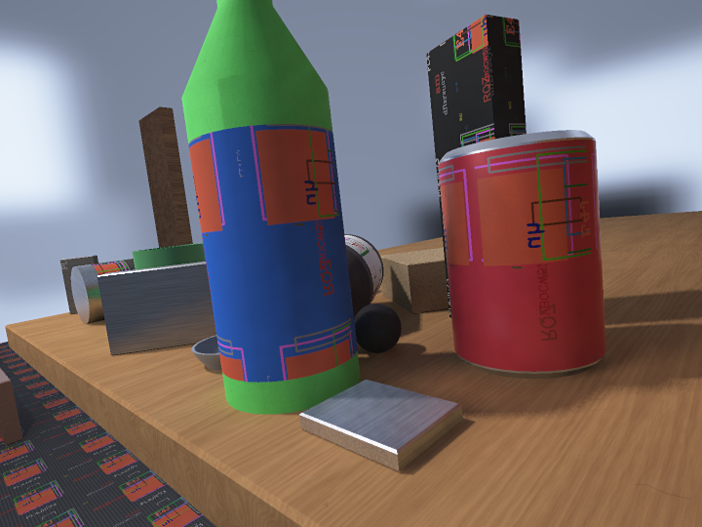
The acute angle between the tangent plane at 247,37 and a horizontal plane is 62°.
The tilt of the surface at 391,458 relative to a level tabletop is 89°.
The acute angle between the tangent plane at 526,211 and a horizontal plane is 90°.
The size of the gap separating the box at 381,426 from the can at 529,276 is 4.4 centimetres.
